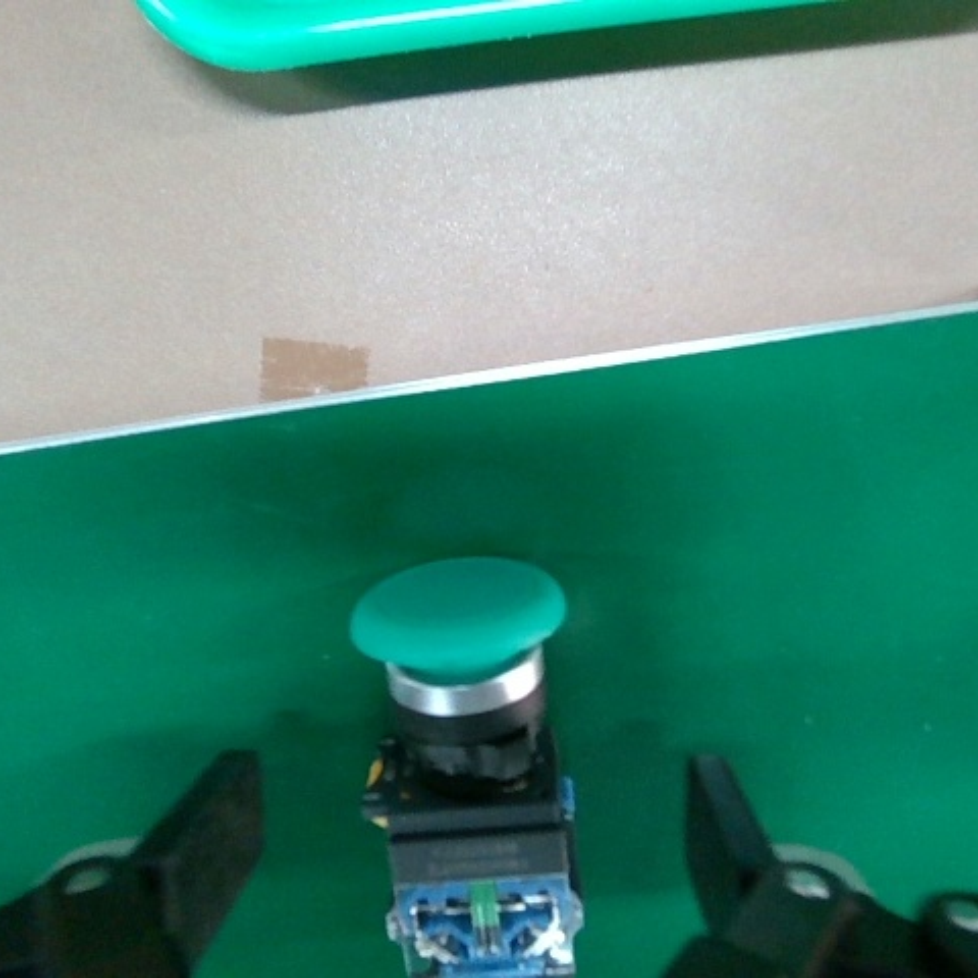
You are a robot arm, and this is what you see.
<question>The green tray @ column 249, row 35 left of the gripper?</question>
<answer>yes</answer>
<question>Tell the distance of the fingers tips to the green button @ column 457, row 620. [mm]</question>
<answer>43</answer>
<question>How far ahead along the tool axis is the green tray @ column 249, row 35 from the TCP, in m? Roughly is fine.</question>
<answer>0.03</answer>
